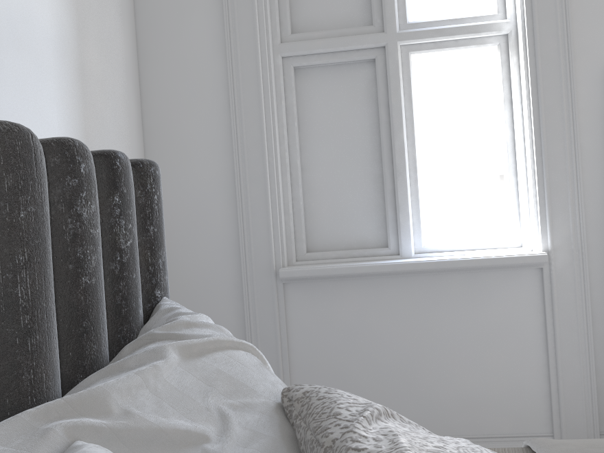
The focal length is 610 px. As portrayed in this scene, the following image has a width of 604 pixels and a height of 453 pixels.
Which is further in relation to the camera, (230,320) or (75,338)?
(230,320)

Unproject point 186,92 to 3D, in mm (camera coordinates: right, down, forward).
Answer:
(-507, -588, 2664)

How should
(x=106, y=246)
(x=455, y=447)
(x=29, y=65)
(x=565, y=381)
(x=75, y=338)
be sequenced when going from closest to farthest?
(x=455, y=447) < (x=75, y=338) < (x=106, y=246) < (x=29, y=65) < (x=565, y=381)

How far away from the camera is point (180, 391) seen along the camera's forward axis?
91 cm

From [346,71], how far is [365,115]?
0.72 ft

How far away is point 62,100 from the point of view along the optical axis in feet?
6.46

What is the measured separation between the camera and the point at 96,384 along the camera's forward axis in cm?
87

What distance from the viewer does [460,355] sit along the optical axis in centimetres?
255

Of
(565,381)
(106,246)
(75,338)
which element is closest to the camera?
(75,338)

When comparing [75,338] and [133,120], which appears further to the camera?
[133,120]

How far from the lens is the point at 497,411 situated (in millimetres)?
2540

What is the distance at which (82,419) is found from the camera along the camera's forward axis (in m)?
0.76

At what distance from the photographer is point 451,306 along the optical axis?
255 centimetres

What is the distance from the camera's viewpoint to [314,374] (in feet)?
8.59

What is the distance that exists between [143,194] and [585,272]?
193 centimetres

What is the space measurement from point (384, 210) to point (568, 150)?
0.79 metres

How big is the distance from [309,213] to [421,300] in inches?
24.8

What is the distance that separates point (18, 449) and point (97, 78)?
1823 millimetres

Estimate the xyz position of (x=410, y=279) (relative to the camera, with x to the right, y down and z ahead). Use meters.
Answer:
(0.46, 0.22, 2.57)

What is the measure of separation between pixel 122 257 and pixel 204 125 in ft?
5.36

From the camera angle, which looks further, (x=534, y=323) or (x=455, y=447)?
(x=534, y=323)

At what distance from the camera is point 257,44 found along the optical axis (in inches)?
103

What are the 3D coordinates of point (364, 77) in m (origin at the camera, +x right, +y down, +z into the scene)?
(0.28, -0.67, 2.73)
